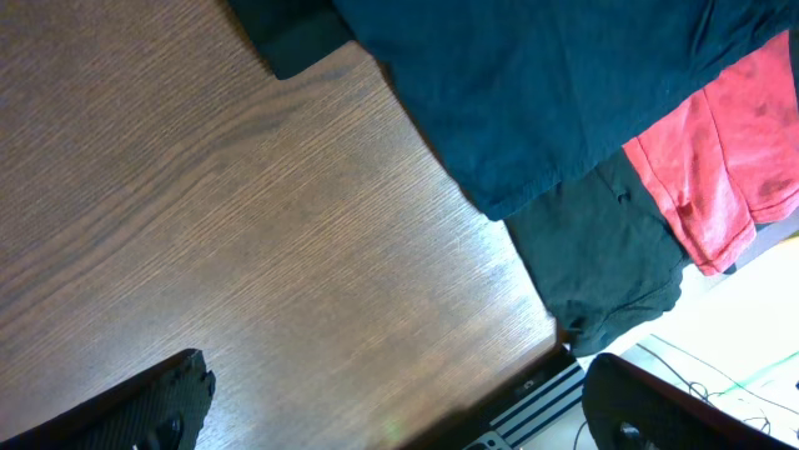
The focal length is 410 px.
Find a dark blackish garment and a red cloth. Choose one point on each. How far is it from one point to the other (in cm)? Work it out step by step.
Dark blackish garment: pixel (606, 260), depth ≈ 34.2 cm
Red cloth: pixel (714, 156), depth ≈ 31.5 cm
Gap across the image ≈ 11.1 cm
Depth gap = 34.2 − 31.5 = 2.7 cm
Total distance = √(gap across the image² + depth gap²) = √(11.1² + 2.7²) = 11.4 cm
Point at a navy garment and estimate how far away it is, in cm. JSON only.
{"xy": [537, 80], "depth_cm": 25.9}
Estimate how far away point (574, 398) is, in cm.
38.3
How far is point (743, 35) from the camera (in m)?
0.278
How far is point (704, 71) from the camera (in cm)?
28.1
